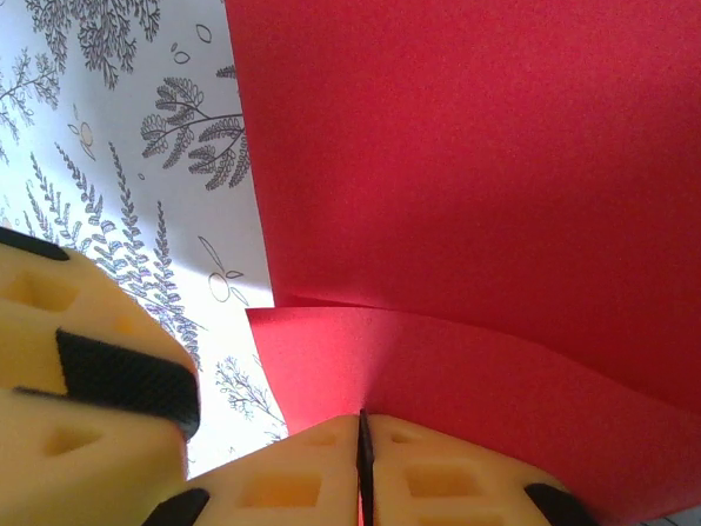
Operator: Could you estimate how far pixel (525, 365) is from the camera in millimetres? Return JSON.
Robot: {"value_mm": 66}
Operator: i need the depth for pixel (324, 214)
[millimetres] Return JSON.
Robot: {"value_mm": 85}
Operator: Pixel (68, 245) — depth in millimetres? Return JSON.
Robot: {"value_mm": 182}
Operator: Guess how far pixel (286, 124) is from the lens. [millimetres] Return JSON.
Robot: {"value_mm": 86}
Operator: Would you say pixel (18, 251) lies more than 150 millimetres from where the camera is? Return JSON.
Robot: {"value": false}
